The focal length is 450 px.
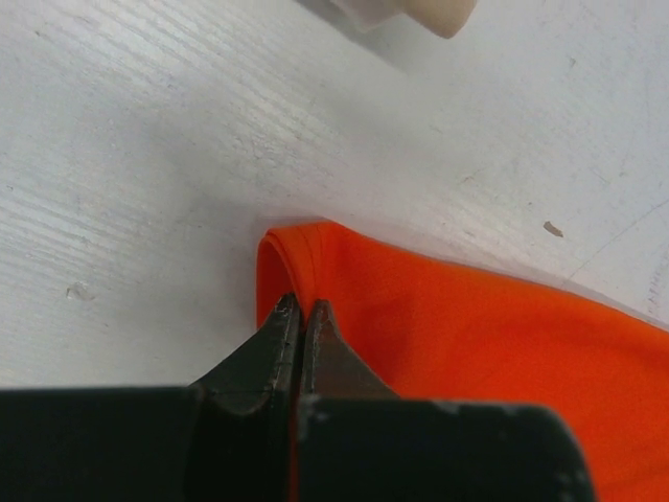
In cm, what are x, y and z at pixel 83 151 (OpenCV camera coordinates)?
(-8.1, -3.2, 14.3)

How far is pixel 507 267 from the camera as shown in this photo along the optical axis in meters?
0.203

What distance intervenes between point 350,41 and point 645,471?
285 mm

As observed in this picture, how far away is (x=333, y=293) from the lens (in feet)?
0.581

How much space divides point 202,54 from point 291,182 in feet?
0.167

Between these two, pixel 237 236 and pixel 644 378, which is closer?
pixel 237 236

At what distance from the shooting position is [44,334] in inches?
6.10

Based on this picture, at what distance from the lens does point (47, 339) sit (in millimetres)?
156

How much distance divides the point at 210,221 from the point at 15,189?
6.2 cm

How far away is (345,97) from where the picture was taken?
0.162 m

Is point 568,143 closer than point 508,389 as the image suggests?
Yes

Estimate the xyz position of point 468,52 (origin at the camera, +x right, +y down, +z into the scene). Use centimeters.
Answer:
(5.0, -7.4, 17.1)

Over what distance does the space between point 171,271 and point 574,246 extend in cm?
17.7

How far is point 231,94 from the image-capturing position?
151 millimetres

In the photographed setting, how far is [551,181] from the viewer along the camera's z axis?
0.197 metres

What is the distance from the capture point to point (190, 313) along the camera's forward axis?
0.168m

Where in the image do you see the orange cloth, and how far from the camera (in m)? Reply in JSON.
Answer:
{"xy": [509, 346], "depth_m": 0.210}

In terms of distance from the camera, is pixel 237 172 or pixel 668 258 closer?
pixel 237 172
